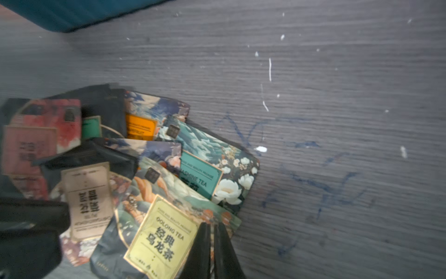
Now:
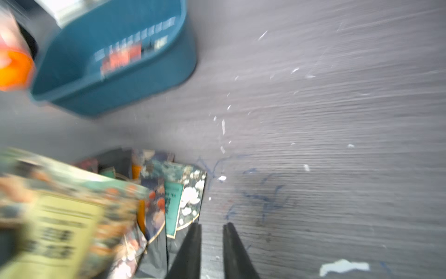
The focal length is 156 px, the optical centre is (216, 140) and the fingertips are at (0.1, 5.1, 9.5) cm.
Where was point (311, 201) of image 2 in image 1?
[401, 203]
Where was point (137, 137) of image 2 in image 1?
[131, 71]
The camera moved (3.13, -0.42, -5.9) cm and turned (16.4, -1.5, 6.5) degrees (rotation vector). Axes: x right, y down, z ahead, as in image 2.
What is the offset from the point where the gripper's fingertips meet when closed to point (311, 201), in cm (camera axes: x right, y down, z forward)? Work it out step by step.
Match in image 1: (401, 203)
Lens distortion: small
Without the rotation = (401, 203) rotated by (-16.4, 1.5, -6.5) degrees = (453, 239)
Shift in x = 453 - 311 = 142 px
Pixels from centre = 453 - 216 = 237 px
Depth = (focal length * move right - pixels from centre * move ahead) / shift = (156 * 3.13 - 237 * (-5.9)) / 142 = (488.28 - (-1398.3)) / 142 = 1886.58 / 142 = 13.3 cm
Right of the camera ≈ 8.1 cm
Down from the camera ≈ 4.9 cm
Offset = (right, down, depth) - fingertips = (8.1, 4.9, 13.3) - (0.1, 5.1, 9.5) = (8.0, -0.2, 3.8) cm
Between the fingers? no
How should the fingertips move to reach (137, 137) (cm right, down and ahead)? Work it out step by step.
Match in image 1: (131, 71)
Lens distortion: small
Without the rotation = (131, 71) rotated by (-16.4, 1.5, -6.5) degrees = (138, 129)
Shift in y = 129 - 137 = -8 px, too small to triangulate
Estimated depth ≈ 21.8 cm
Right of the camera = (x - centre x) * depth / focal length = (137 - 216) * 21.8 / 156 = -11.0 cm
Down from the camera = (y - centre y) * depth / focal length = (137 - 140) * 21.8 / 156 = -0.4 cm
Offset = (right, down, depth) - fingertips = (-11.0, -0.4, 21.8) - (0.1, 5.1, 9.5) = (-11.1, -5.5, 12.3) cm
Between the fingers? no
